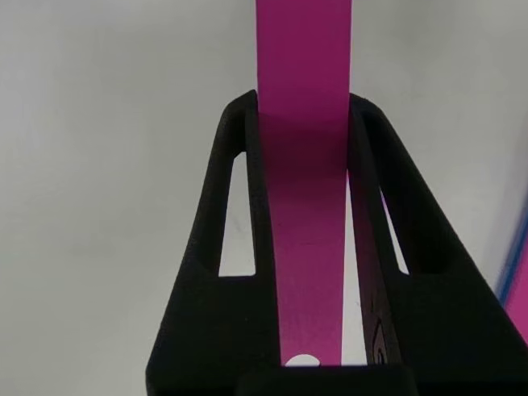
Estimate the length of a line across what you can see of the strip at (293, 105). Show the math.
Real span: about 2.0 cm
Endpoints: (258, 105), (348, 105)
Span in the image = 348 - 258 = 90 px
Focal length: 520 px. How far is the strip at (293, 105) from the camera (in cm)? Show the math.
Depth = focal length * real span / span in the image = 520 * 2.0 / 90 = 11.6 cm
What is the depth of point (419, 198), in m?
0.096
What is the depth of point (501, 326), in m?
0.072
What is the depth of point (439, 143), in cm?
21.1
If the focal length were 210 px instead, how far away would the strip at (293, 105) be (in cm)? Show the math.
Depth = focal length * real span / span in the image = 210 * 2.0 / 90 = 4.7 cm
